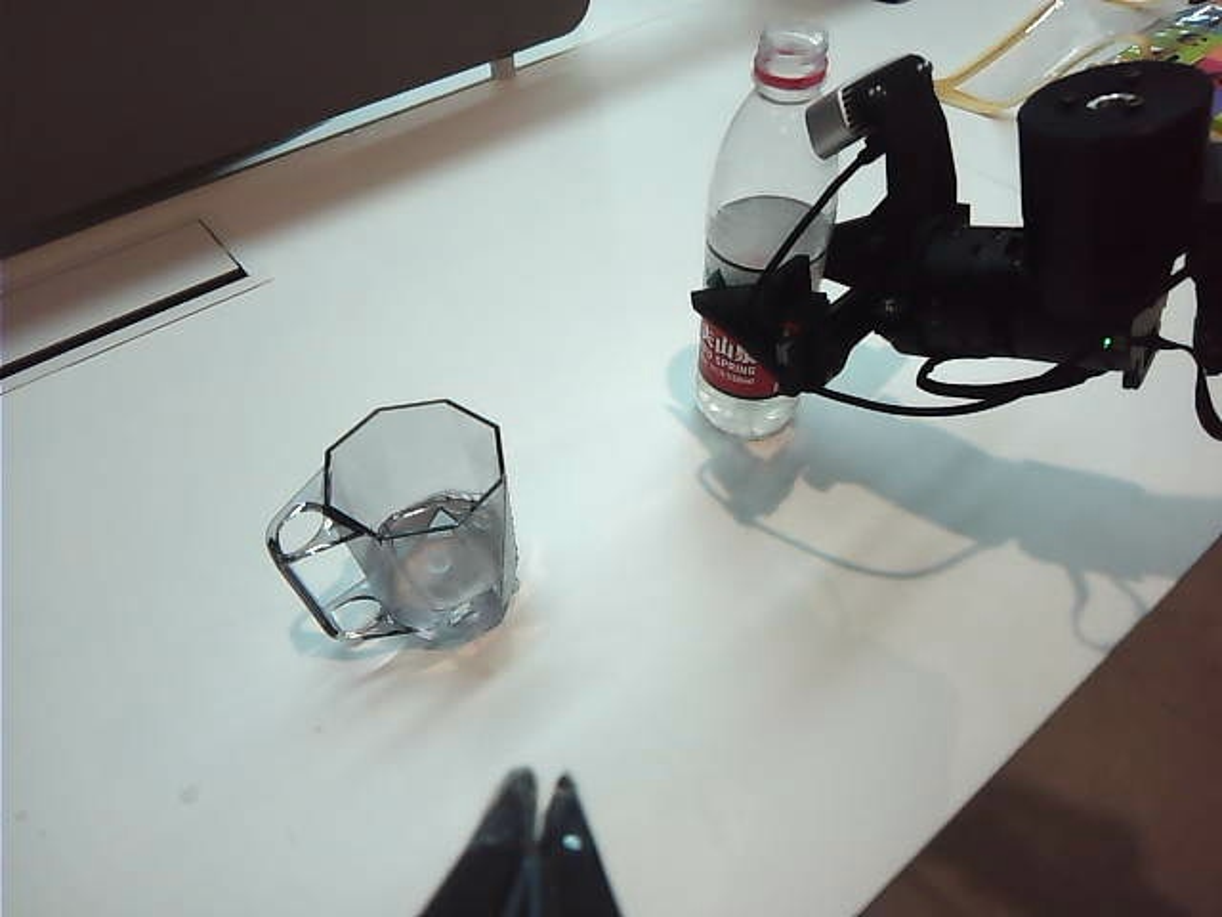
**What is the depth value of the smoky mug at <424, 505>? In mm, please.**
448 millimeters.

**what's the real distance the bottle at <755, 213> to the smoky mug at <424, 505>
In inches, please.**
That's roughly 8.7 inches.

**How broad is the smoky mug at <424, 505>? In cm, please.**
Probably around 10.4 centimeters.

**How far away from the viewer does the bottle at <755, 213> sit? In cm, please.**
41.1 centimeters or so.

